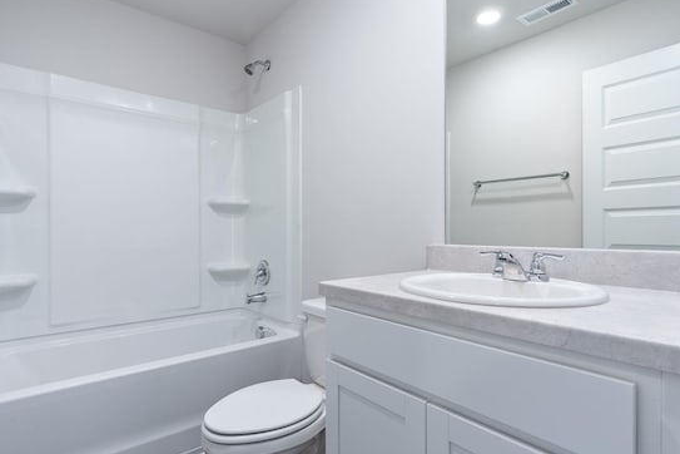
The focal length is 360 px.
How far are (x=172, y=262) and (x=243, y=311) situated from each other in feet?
1.99

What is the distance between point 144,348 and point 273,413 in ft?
4.36

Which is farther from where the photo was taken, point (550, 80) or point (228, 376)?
point (228, 376)

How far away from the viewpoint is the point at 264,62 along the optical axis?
251cm

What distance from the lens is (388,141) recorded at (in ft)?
5.52

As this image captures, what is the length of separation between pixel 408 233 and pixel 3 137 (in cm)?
212

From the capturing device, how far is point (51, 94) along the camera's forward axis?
1971 millimetres

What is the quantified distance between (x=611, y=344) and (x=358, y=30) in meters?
1.72

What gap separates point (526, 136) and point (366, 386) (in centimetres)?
103

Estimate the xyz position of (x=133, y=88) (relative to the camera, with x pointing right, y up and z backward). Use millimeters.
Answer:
(-1293, 861, -2271)

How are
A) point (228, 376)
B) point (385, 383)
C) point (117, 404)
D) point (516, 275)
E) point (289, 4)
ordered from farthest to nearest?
1. point (289, 4)
2. point (228, 376)
3. point (117, 404)
4. point (516, 275)
5. point (385, 383)

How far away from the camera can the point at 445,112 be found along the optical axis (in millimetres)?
1517

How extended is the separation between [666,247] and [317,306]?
4.03ft

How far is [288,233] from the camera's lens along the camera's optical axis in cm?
221

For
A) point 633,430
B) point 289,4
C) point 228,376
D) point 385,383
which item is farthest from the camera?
point 289,4

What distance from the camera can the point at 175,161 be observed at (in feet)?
7.88

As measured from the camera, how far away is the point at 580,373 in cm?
61

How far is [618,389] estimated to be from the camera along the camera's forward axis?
57cm

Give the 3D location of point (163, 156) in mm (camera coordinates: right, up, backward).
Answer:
(-1150, 456, -2350)

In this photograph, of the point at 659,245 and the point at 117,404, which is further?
the point at 117,404

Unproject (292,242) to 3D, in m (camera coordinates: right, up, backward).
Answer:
(-0.29, -0.10, -2.20)

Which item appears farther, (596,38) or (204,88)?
(204,88)

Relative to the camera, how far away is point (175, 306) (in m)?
2.35
